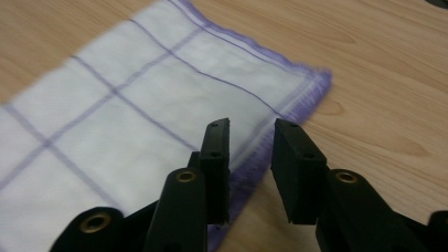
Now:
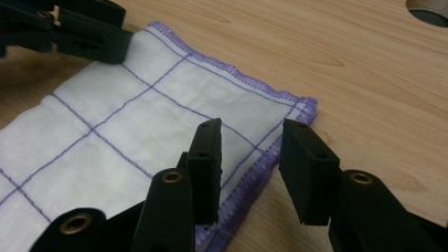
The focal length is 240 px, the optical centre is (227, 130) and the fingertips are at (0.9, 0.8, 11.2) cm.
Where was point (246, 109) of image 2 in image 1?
[265, 78]
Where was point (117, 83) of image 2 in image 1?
[137, 47]
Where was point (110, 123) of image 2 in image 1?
[133, 86]
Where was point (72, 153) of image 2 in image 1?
[97, 113]
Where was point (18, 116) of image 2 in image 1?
[42, 76]
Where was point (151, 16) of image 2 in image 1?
out of view
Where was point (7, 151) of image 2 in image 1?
[34, 110]
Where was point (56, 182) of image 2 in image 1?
[84, 139]
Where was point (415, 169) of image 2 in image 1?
[420, 137]
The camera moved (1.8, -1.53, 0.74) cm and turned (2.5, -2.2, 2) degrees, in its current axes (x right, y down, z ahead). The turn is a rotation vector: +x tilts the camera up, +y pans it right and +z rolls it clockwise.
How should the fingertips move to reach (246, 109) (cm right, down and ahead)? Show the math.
Match in image 1: (265, 78)
Lens distortion: small
Without the rotation = (265, 78) rotated by (-2.5, 2.2, -2) degrees = (272, 87)
Disparity in x = 272 − 246 = 26 px
Pixels from centre = 272 − 227 = 45 px
Depth = (focal length × move right − pixels from centre × move ahead) / disparity = (240 × 1.8 − 45 × 0.74) / 26 = (432 − 33.3) / 26 = 398.7 / 26 = 15.3 cm
Right of the camera = (x − centre x) × depth / focal length = (246 − 227) × 15.3 / 240 = 1.2 cm
Down from the camera = (y − centre y) × depth / focal length = (109 − 130) × 15.3 / 240 = -1.3 cm
From the fingertips = (right, down, depth) − fingertips = (1.2, -1.3, 15.3) − (0.9, 0.8, 11.2) = (0.3, -2.1, 4.1) cm
If I closed now, would that point be between the fingertips? no
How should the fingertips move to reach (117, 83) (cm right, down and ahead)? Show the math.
Match in image 1: (137, 47)
Lens distortion: small
Without the rotation = (137, 47) rotated by (-2.5, 2.2, -2) degrees = (146, 63)
Disparity in x = 146 − 117 = 29 px
Pixels from centre = 146 − 227 = -81 px
Depth = (focal length × move right − pixels from centre × move ahead) / disparity = (240 × 1.8 − (-81) × 0.74) / 29 = (432 − (-59.94)) / 29 = 491.94 / 29 = 17.0 cm
Right of the camera = (x − centre x) × depth / focal length = (117 − 227) × 17.0 / 240 = -7.8 cm
Down from the camera = (y − centre y) × depth / focal length = (83 − 130) × 17.0 / 240 = -3.3 cm
From the fingertips = (right, down, depth) − fingertips = (-7.8, -3.3, 17.0) − (0.9, 0.8, 11.2) = (-8.7, -4.1, 5.8) cm
If I closed now, would that point be between the fingertips? no
